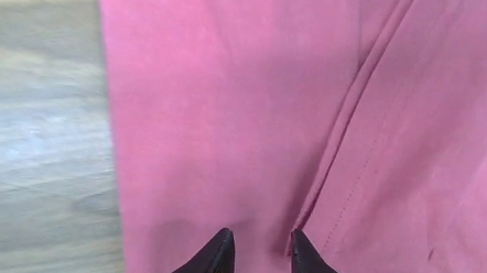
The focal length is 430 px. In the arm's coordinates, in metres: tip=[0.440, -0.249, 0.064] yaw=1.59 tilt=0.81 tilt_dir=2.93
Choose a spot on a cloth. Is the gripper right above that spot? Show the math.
Cloth: at (253, 82)
Going straight down, the gripper lands at: (245, 223)
Error right in the image ~ 0.004 m
Error up in the image ~ 0.058 m
Image right, in the arm's axes = (cos(yaw), sin(yaw)) = (cos(1.59), sin(1.59)) = (-0.019, 1.000)
Image up, in the arm's axes = (-sin(yaw), cos(yaw)) = (-1.000, -0.019)
Move = error right * image right + error up * image up = 0.004 * (-0.019, 1.000) + 0.058 * (-1.000, -0.019) = (-0.058, 0.003) m
New position = tip + move = (0.440, -0.249) + (-0.058, 0.003) = (0.382, -0.246) m
Length of the move = sqrt((-0.058)**2 + 0.003**2) = 0.058 m
Lined up (within 0.02 m)? 0.058 >= 0.02, so no
